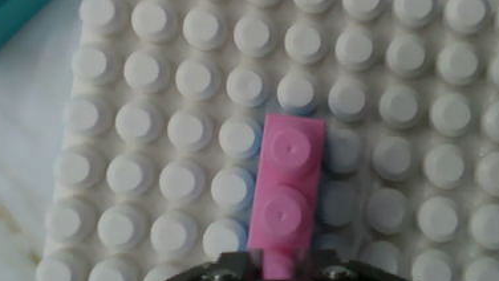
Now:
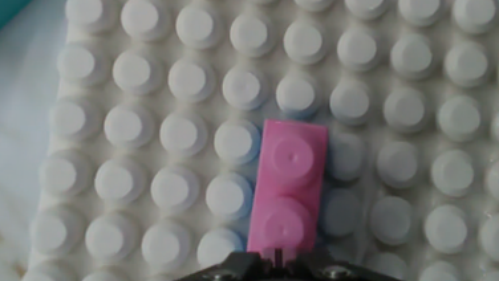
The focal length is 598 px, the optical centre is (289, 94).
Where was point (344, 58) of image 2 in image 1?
[342, 58]
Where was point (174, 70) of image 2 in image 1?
[181, 70]
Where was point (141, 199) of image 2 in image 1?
[150, 191]
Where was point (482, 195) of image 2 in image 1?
[472, 187]
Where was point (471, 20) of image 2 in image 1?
[463, 21]
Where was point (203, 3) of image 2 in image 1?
[209, 6]
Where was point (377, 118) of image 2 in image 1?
[373, 115]
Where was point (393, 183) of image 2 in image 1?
[388, 176]
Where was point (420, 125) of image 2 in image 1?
[413, 121]
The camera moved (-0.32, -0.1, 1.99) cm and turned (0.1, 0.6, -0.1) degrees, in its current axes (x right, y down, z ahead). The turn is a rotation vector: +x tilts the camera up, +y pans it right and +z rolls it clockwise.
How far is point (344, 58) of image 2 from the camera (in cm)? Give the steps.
In image 1: (342, 58)
Lens distortion: small
Without the rotation = (342, 58) rotated by (-0.1, -0.6, 0.1) degrees = (336, 59)
Shift in x = 336 - 344 = -8 px, too small to triangulate
Depth: about 34.9 cm
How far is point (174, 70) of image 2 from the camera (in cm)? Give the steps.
In image 1: (181, 70)
Lens distortion: small
Without the rotation = (181, 70) rotated by (-0.1, -0.6, 0.1) degrees = (175, 71)
Shift in x = 175 - 174 = 1 px, too small to triangulate
Depth: about 34.8 cm
